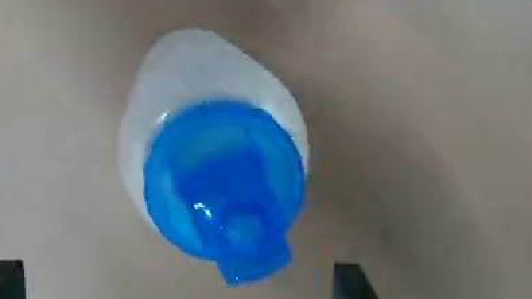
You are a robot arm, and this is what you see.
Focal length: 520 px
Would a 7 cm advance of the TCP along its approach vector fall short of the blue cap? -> No.
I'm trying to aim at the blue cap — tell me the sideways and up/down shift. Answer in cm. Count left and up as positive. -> [-1.3, +2.3]
